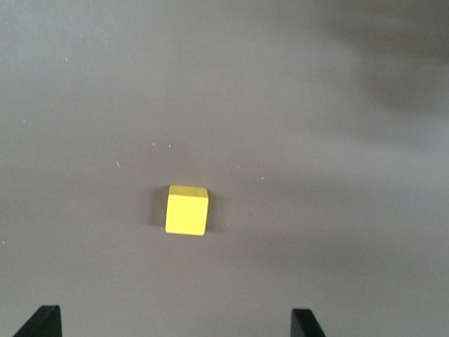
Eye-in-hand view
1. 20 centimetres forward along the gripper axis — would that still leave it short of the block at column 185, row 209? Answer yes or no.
yes
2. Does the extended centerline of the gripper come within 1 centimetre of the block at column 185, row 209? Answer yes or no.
no
